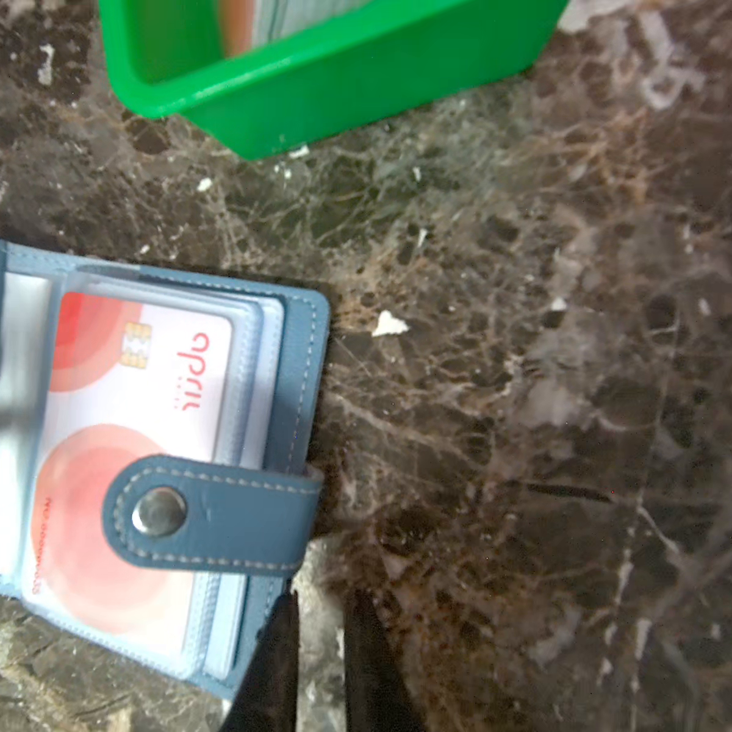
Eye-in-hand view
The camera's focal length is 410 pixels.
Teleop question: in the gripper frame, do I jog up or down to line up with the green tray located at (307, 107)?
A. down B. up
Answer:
B
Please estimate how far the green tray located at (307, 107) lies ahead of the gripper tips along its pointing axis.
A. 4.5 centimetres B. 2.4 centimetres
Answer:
A
